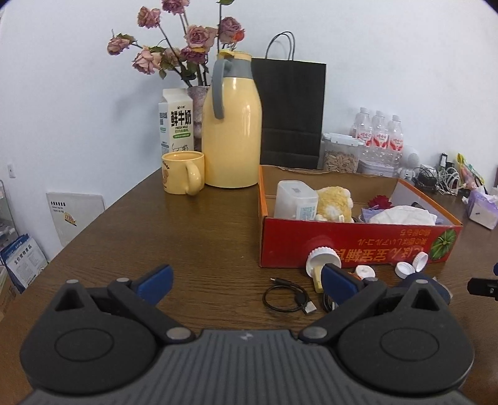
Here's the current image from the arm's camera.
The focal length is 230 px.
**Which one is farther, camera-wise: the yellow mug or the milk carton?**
milk carton

